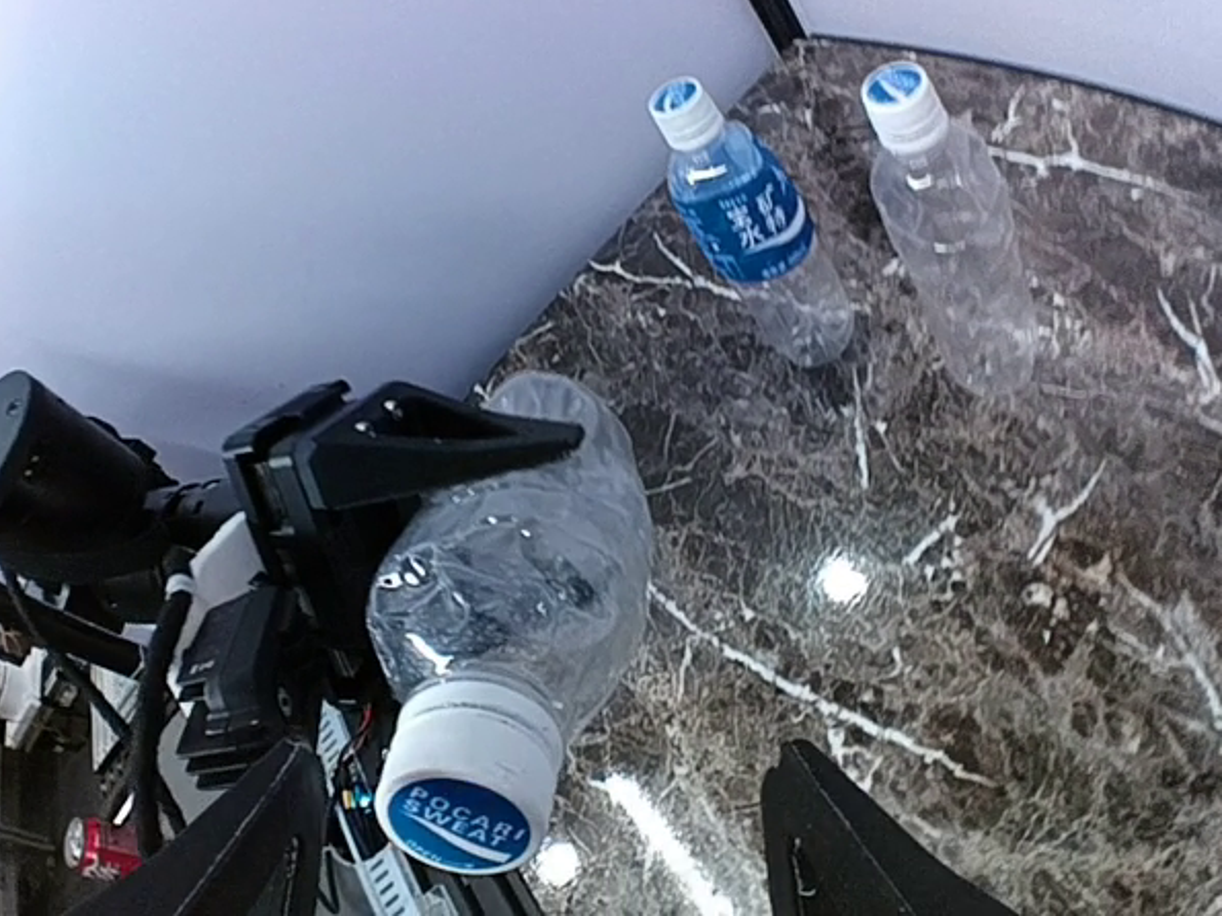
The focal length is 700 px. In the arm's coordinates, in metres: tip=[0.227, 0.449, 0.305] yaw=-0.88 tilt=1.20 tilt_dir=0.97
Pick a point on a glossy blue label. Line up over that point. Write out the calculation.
Glossy blue label: pixel (448, 822)
Going straight down, the gripper lands at: (887, 826)
Offset right in the image ≈ -0.023 m
Offset up in the image ≈ -0.006 m
Image right, in the arm's axes = (cos(yaw), sin(yaw)) = (cos(-0.88), sin(-0.88)) = (0.637, -0.771)
Image up, in the arm's axes = (-sin(yaw), cos(yaw)) = (0.771, 0.637)
Move = offset right × image right + offset up × image up = -0.023 × (0.637, -0.771) + (-0.006) × (0.771, 0.637) = (-0.019, 0.014) m
Target = tip + move = (0.227, 0.449) + (-0.019, 0.014) = (0.208, 0.463) m
Length of the move = √((-0.019)² + 0.014²) = 0.024 m
Lined up before the move (within 0.02 m)? 0.024 ≥ 0.02, so no
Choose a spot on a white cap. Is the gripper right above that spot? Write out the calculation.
White cap: pixel (467, 787)
Going straight down, the gripper lands at: (887, 826)
Offset right in the image ≈ -0.016 m
Offset up in the image ≈ 0.000 m
Image right, in the arm's axes = (cos(yaw), sin(yaw)) = (cos(-0.88), sin(-0.88)) = (0.637, -0.771)
Image up, in the arm's axes = (-sin(yaw), cos(yaw)) = (0.771, 0.637)
Move = offset right × image right + offset up × image up = -0.016 × (0.637, -0.771) + 0.000 × (0.771, 0.637) = (-0.010, 0.012) m
Target = tip + move = (0.227, 0.449) + (-0.010, 0.012) = (0.217, 0.461) m
Length of the move = √((-0.010)² + 0.012²) = 0.016 m
Lined up (within 0.02 m)? 0.016 < 0.02, so yes
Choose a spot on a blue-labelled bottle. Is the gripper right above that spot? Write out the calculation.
Blue-labelled bottle: pixel (740, 206)
Going straight down, the gripper lands at: (887, 826)
Offset right in the image ≈ 0.026 m (measured in the arm's xy plane; from this camera angle, the point appears left of the landing spot)
Offset up in the image ≈ 0.281 m
Image right, in the arm's axes = (cos(yaw), sin(yaw)) = (cos(-0.88), sin(-0.88)) = (0.637, -0.771)
Image up, in the arm's axes = (-sin(yaw), cos(yaw)) = (0.771, 0.637)
Move = offset right × image right + offset up × image up = 0.026 × (0.637, -0.771) + 0.281 × (0.771, 0.637) = (0.233, 0.159) m
Target = tip + move = (0.227, 0.449) + (0.233, 0.159) = (0.460, 0.608) m
Length of the move = √(0.233² + 0.159²) = 0.282 m
Lined up (within 0.02 m)? 0.282 ≥ 0.02, so no
